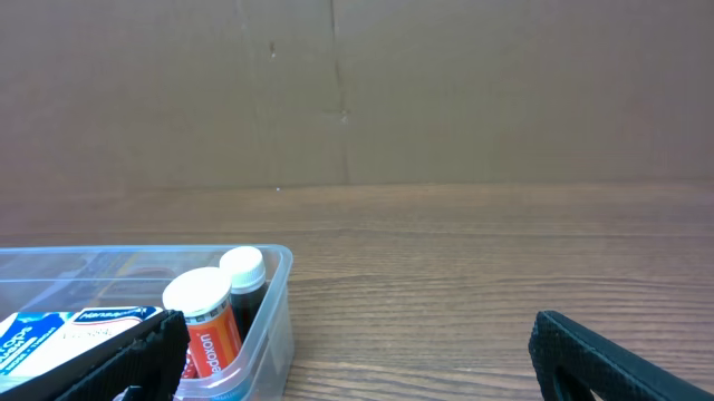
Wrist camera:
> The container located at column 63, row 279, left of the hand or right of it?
left
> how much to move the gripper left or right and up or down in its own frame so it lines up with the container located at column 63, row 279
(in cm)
left: 27.3, then down: 13.6
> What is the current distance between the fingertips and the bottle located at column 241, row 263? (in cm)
17.7
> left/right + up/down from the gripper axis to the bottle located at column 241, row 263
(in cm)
left: 7.9, then down: 7.5
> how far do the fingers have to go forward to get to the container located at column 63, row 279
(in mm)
200
